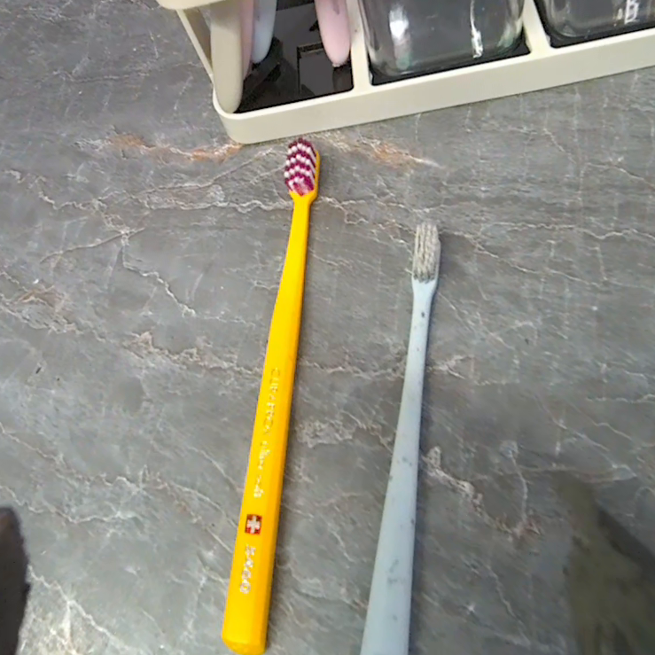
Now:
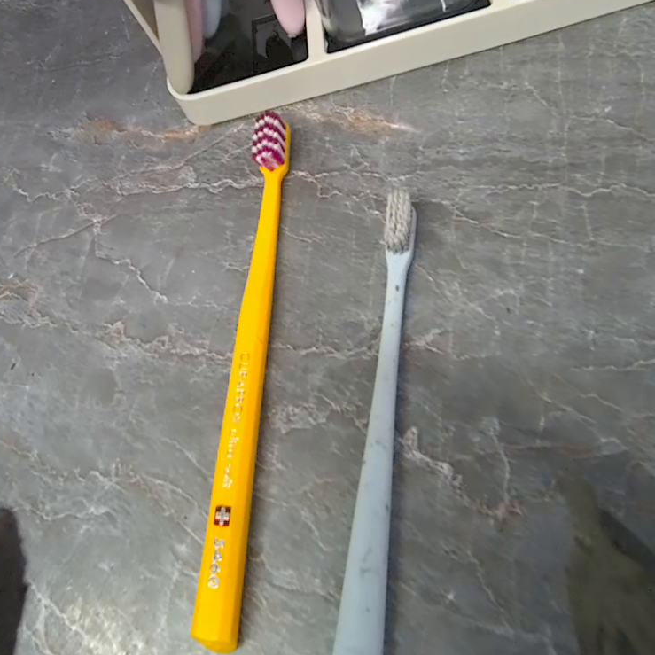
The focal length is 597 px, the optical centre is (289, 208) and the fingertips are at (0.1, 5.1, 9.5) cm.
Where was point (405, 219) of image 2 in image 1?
[432, 250]
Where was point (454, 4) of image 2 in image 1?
[493, 50]
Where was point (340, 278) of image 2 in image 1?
[366, 302]
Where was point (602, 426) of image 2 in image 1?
[613, 454]
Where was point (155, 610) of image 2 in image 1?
[182, 613]
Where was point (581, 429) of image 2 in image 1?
[595, 455]
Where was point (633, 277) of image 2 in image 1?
[642, 317]
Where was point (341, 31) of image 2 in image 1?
[386, 65]
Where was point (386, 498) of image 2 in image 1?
[412, 513]
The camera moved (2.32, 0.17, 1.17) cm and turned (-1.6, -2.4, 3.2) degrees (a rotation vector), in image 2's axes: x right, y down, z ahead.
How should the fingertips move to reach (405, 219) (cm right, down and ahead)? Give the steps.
Same point in image 1: (432, 250)
Lens distortion: small
With the camera's turn undone = (432, 250) rotated by (1.6, 2.4, -3.2) degrees = (460, 225)
Parallax in x = 460 − 405 = 55 px
Pixels from centre = 460 − 289 = 171 px
Depth = (focal length × move right − pixels from centre × move ahead) / parallax = (597 × 2.32 − 171 × 1.17) / 55 = (1385.04 − 200.07) / 55 = 1184.97 / 55 = 21.5 cm
Right of the camera = (x − centre x) × depth / focal length = (405 − 289) × 21.5 / 597 = 4.2 cm
Down from the camera = (y − centre y) × depth / focal length = (219 − 208) × 21.5 / 597 = 0.4 cm
From the fingertips = (right, down, depth) − fingertips = (4.2, 0.4, 21.5) − (0.1, 5.1, 9.5) = (4.1, -4.7, 12.0) cm
Is that point where the fingertips would close? no
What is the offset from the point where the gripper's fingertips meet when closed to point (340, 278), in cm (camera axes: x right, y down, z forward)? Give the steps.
Same point in image 1: (366, 302)
Lens distortion: small
With the camera's turn undone = (366, 302) rotated by (1.6, 2.4, -3.2) degrees = (396, 280)
Parallax in x = 396 − 340 = 56 px
Pixels from centre = 396 − 289 = 107 px
Depth = (focal length × move right − pixels from centre × move ahead) / parallax = (597 × 2.32 − 107 × 1.17) / 56 = (1385.04 − 125.19) / 56 = 1259.85 / 56 = 22.5 cm
Right of the camera = (x − centre x) × depth / focal length = (340 − 289) × 22.5 / 597 = 1.9 cm
Down from the camera = (y − centre y) × depth / focal length = (278 − 208) × 22.5 / 597 = 2.6 cm
From the fingertips = (right, down, depth) − fingertips = (1.9, 2.6, 22.5) − (0.1, 5.1, 9.5) = (1.8, -2.5, 13.0) cm
Is that point where the fingertips would close? no
